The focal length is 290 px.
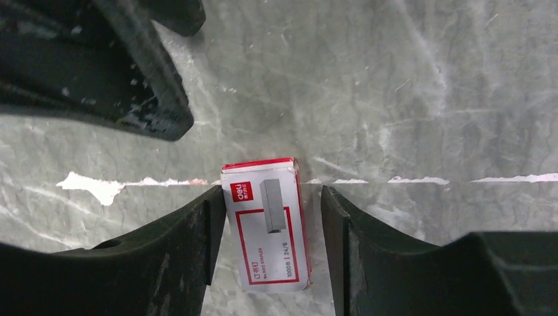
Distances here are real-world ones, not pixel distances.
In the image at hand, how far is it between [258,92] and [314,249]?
9.2 cm

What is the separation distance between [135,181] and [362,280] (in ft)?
0.446

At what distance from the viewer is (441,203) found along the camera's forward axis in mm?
150

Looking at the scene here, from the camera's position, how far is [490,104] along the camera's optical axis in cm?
13.6

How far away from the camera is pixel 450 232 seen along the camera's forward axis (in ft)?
0.505

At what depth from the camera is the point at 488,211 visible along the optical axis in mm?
150

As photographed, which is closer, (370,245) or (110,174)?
(370,245)

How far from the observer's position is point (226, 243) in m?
0.165

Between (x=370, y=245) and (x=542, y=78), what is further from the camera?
(x=542, y=78)

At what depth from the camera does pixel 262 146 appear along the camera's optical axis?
0.148m

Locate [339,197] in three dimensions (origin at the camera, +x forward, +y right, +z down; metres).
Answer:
(0.121, 0.024, 0.017)

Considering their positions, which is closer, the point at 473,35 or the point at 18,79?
the point at 18,79

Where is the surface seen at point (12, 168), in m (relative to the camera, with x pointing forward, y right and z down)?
(0.161, -0.155, 0.007)

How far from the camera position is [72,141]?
15.5cm

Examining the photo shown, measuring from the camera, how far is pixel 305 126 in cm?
14.4

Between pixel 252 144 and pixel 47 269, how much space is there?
11.1 cm

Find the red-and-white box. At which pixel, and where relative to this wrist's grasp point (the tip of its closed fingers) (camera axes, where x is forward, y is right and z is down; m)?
[266,224], offset (-0.007, -0.003, 0.015)
